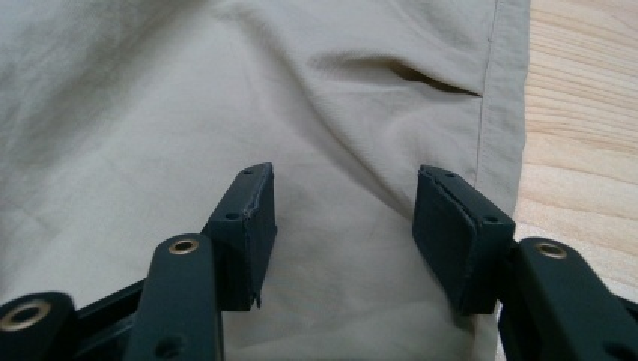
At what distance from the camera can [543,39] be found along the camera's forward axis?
0.16 meters

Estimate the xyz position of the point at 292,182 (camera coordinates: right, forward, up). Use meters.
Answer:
(-0.008, 0.101, -0.001)

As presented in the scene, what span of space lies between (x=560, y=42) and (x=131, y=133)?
195 mm

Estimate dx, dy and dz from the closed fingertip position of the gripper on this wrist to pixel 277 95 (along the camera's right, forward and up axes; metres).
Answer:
(-0.024, 0.013, 0.039)

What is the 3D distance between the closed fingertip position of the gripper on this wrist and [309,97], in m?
0.04

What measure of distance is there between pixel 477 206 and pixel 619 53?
0.15m

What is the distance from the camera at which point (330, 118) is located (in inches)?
4.46

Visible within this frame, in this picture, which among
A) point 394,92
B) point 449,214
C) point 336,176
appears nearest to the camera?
point 449,214

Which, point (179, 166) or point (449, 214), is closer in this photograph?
point (449, 214)

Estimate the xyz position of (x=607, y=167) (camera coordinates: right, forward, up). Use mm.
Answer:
(108, 121, 5)

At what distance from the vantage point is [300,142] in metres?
0.11

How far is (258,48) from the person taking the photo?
0.14 m

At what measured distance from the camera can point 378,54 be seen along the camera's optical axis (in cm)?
13.3

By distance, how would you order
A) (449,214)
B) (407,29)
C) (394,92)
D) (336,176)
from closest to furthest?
(449,214)
(336,176)
(394,92)
(407,29)

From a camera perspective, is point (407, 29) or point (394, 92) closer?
point (394, 92)

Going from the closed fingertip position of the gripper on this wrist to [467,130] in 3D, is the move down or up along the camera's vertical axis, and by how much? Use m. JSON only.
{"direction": "up", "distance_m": 0.024}

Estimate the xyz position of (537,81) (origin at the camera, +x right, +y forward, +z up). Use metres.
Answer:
(0.097, 0.144, 0.044)

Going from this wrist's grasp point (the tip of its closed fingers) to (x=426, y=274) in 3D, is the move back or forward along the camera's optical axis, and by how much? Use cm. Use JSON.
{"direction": "back", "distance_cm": 2.4}

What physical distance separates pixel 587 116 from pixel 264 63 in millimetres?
136

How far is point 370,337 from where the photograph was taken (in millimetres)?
81

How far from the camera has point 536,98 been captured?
139mm

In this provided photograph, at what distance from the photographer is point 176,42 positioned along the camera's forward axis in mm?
146

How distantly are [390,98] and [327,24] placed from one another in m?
0.06

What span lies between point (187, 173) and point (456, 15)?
143mm

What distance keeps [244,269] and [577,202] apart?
116 millimetres

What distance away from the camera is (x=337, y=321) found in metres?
0.08

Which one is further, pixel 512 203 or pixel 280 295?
pixel 512 203
